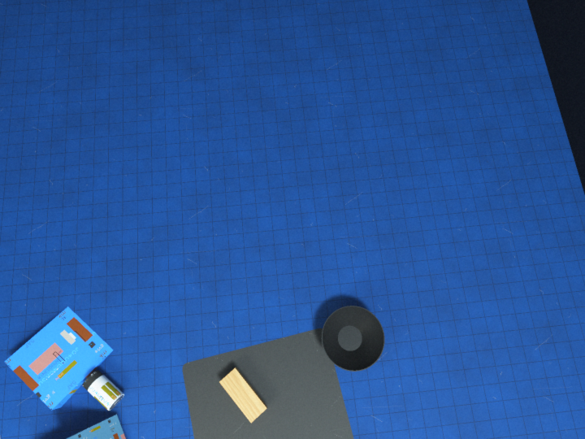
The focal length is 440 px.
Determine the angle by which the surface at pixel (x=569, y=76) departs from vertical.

approx. 0°

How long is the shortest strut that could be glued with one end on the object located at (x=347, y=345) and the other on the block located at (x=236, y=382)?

approx. 0.130m

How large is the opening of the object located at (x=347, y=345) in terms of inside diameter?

approx. 0.104m

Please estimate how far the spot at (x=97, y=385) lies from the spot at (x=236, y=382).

approx. 0.227m

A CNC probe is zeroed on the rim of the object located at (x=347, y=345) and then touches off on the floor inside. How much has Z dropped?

approx. 0.038m

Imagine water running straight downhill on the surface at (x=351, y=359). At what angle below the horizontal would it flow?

approx. 50°

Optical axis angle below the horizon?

approx. 74°

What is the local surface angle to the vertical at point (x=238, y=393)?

approx. 90°

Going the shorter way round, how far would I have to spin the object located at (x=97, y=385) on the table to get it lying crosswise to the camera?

approx. 39°

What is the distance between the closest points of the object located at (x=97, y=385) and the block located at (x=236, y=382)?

approx. 0.161m

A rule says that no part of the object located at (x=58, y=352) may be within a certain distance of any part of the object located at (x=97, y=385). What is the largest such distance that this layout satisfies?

approx. 0.008m

